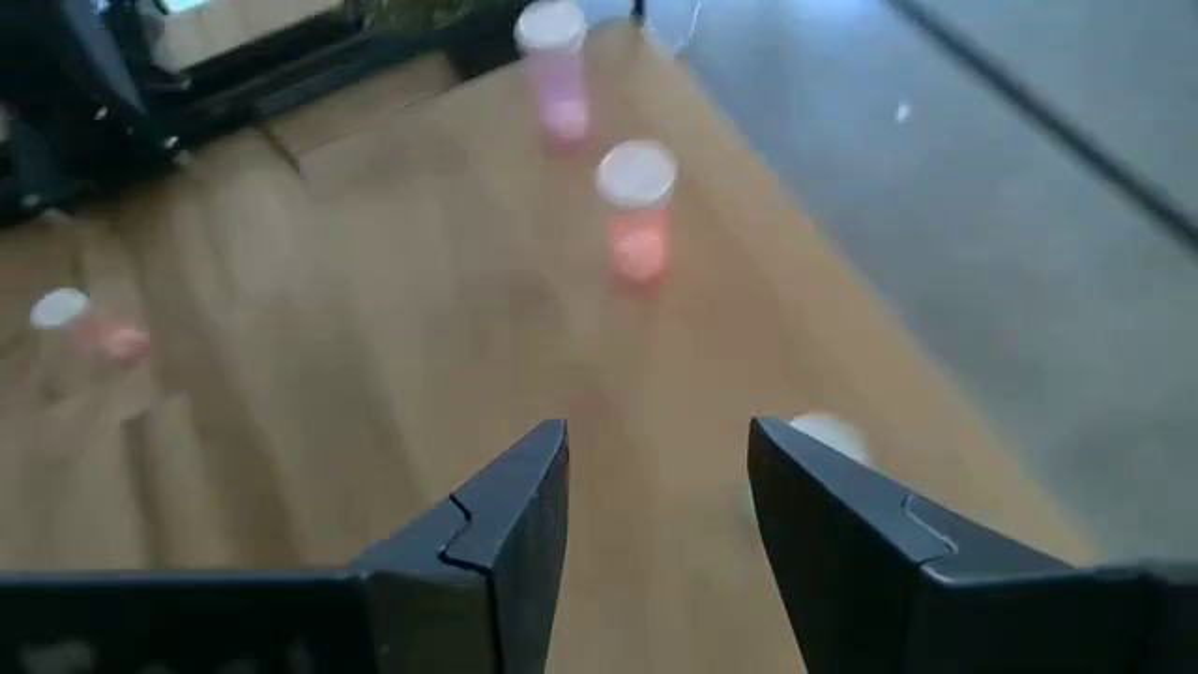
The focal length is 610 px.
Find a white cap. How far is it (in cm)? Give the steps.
Position in the image: (639, 167)
Edge pixels: (598, 175), (676, 175)
Size in the image = 676 − 598 = 78 px
Actual size ≈ 2.7 cm
Distance from the camera = focal length × actual size ÷ size in the image = 610 × 2.7 ÷ 78 = 21.1 cm
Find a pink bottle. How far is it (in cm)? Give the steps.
Position in the image: (543, 30)
Edge pixels: (529, 73), (585, 72)
Size in the image = √((585 − 529)² + (73 − 72)²) = 56 px
Actual size ≈ 2.4 cm
Distance from the camera = focal length × actual size ÷ size in the image = 610 × 2.4 ÷ 56 = 26.1 cm
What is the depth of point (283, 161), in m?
0.50
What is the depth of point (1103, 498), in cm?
113.5
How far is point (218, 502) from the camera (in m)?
0.38
